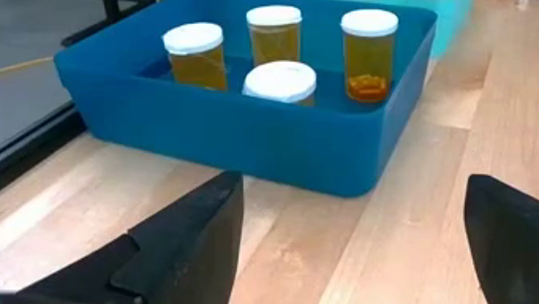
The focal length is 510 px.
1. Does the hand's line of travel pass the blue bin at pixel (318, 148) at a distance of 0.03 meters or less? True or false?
False.
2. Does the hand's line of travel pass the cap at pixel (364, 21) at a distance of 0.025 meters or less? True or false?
False.
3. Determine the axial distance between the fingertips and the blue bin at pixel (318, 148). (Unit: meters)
Around 0.187 meters.
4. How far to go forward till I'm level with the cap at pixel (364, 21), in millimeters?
Around 320 millimeters.
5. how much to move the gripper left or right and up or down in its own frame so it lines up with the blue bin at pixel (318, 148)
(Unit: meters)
Left 0.006 meters / down 0.071 meters.
